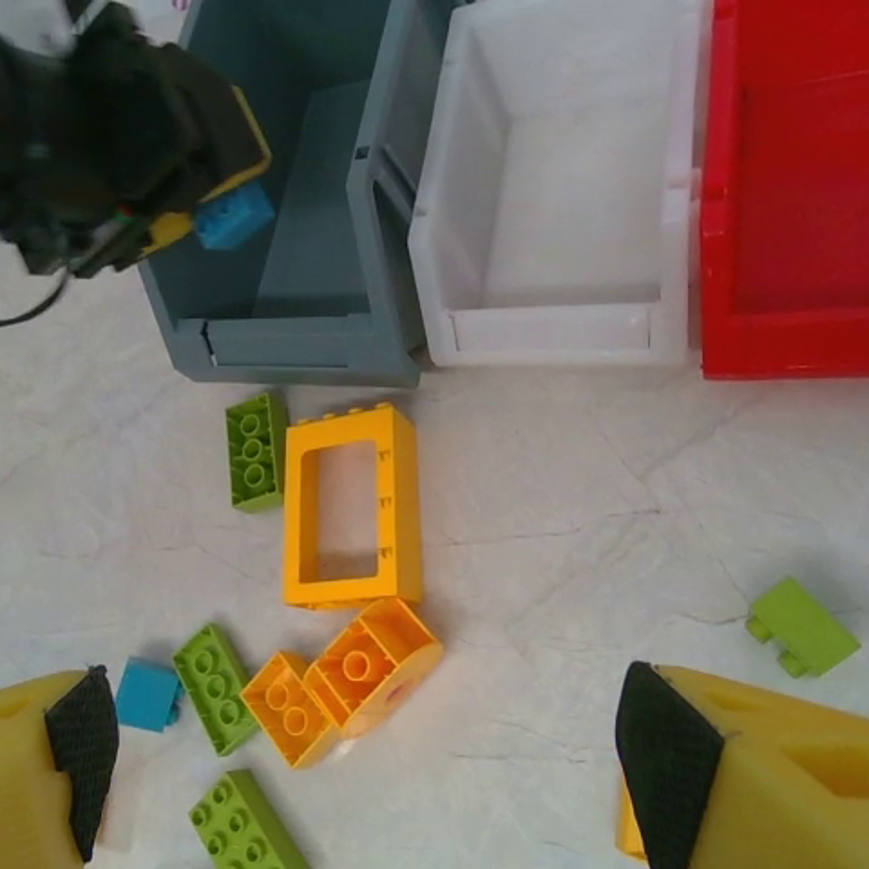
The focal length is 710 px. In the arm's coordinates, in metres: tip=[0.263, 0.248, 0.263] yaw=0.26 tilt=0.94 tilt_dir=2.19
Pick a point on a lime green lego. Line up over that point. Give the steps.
Lime green lego: pixel (786, 614)
Where the gripper would land: (622, 725)
Error right in the picture ≈ 0.067 m
Error up in the picture ≈ 0.037 m
Picture right, in the arm's axes = (cos(yaw), sin(yaw)) = (cos(0.26), sin(0.26)) = (0.966, 0.257)
Picture up, in the arm's axes = (-sin(yaw), cos(yaw)) = (-0.257, 0.966)
Move = error right × picture right + error up × picture up = 0.067 × (0.966, 0.257) + 0.037 × (-0.257, 0.966) = (0.055, 0.053) m
Goal = tip + move = (0.263, 0.248) + (0.055, 0.053) = (0.318, 0.301) m
Length of the move = √(0.055² + 0.053²) = 0.076 m
Already lined up (within 0.02 m)? 0.076 ≥ 0.02, so no
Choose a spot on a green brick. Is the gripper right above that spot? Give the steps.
Green brick: pixel (210, 670)
Where the gripper would land: (622, 725)
Error right in the picture ≈ -0.208 m
Error up in the picture ≈ 0.031 m
Picture right, in the arm's axes = (cos(yaw), sin(yaw)) = (cos(0.26), sin(0.26)) = (0.966, 0.257)
Picture up, in the arm's axes = (-sin(yaw), cos(yaw)) = (-0.257, 0.966)
Move = error right × picture right + error up × picture up = -0.208 × (0.966, 0.257) + 0.031 × (-0.257, 0.966) = (-0.209, -0.024) m
Goal = tip + move = (0.263, 0.248) + (-0.209, -0.024) = (0.054, 0.224) m
Length of the move = √((-0.209)² + (-0.024)²) = 0.210 m
Lined up (within 0.02 m)? 0.210 ≥ 0.02, so no
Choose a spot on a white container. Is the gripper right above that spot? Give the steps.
White container: pixel (553, 209)
Where the gripper would land: (622, 725)
Error right in the picture ≈ 0.003 m
Error up in the picture ≈ 0.265 m
Picture right, in the arm's axes = (cos(yaw), sin(yaw)) = (cos(0.26), sin(0.26)) = (0.966, 0.257)
Picture up, in the arm's axes = (-sin(yaw), cos(yaw)) = (-0.257, 0.966)
Move = error right × picture right + error up × picture up = 0.003 × (0.966, 0.257) + 0.265 × (-0.257, 0.966) = (-0.065, 0.257) m
Goal = tip + move = (0.263, 0.248) + (-0.065, 0.257) = (0.198, 0.505) m
Length of the move = √((-0.065)² + 0.257²) = 0.265 m
Lined up (within 0.02 m)? 0.265 ≥ 0.02, so no
